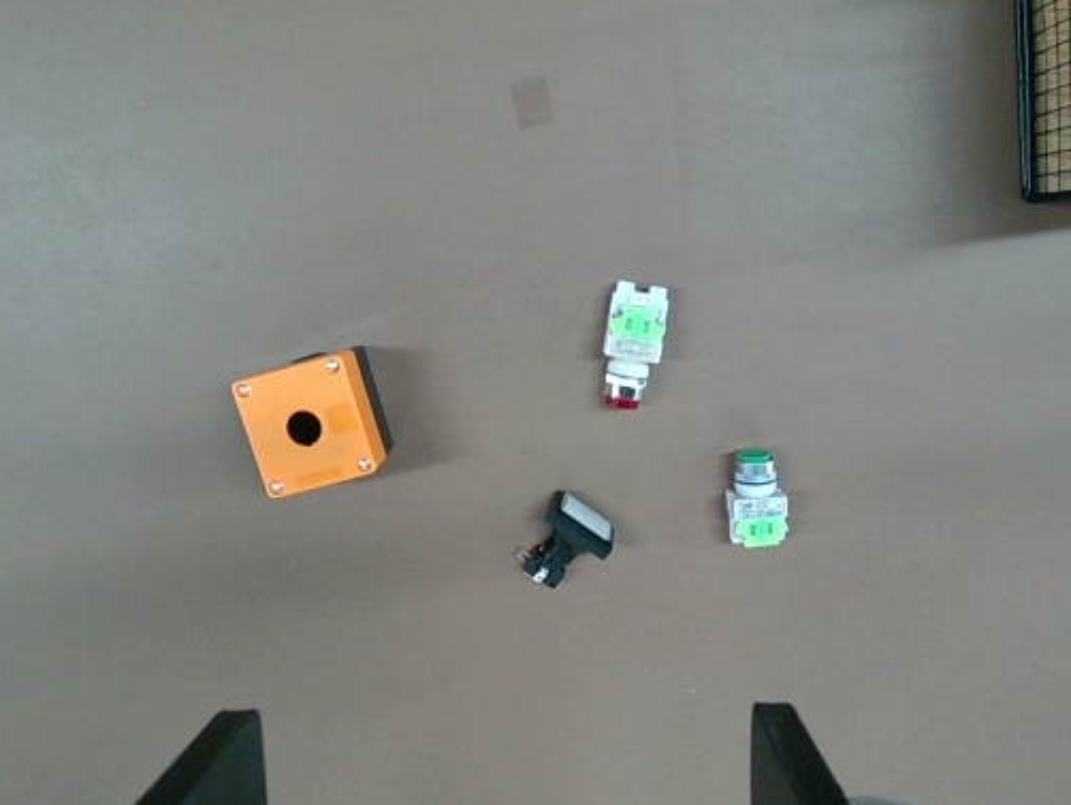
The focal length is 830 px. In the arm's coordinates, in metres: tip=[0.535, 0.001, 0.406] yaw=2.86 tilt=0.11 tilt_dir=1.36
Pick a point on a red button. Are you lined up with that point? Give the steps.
Red button: at (630, 346)
Going straight down, the gripper lands at: (545, 384)
Gap right in the picture ≈ 0.057 m
Gap up in the picture ≈ 0.028 m
Picture right, in the arm's axes = (cos(yaw), sin(yaw)) = (cos(2.86), sin(2.86)) = (-0.961, 0.278)
Picture up, in the arm's axes = (-sin(yaw), cos(yaw)) = (-0.278, -0.961)
Move = gap right · picture right + gap up · picture up = 0.057 · (-0.961, 0.278) + 0.028 · (-0.278, -0.961) = (-0.063, -0.011) m
Target = tip + move = (0.535, 0.001) + (-0.063, -0.011) = (0.472, -0.010) m
Distance to move = √((-0.063)² + (-0.011)²) = 0.064 m
Lined up (within 0.02 m)? 0.064 ≥ 0.02, so no
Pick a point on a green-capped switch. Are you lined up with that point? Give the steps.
Green-capped switch: at (754, 500)
Going straight down, the gripper lands at: (545, 384)
Gap right in the picture ≈ 0.141 m
Gap up in the picture ≈ -0.079 m
Picture right, in the arm's axes = (cos(yaw), sin(yaw)) = (cos(2.86), sin(2.86)) = (-0.961, 0.278)
Picture up, in the arm's axes = (-sin(yaw), cos(yaw)) = (-0.278, -0.961)
Move = gap right · picture right + gap up · picture up = 0.141 · (-0.961, 0.278) + (-0.079) · (-0.278, -0.961) = (-0.114, 0.115) m
Target = tip + move = (0.535, 0.001) + (-0.114, 0.115) = (0.421, 0.116) m
Distance to move = √((-0.114)² + 0.115²) = 0.162 m
Lined up (within 0.02 m)? 0.162 ≥ 0.02, so no
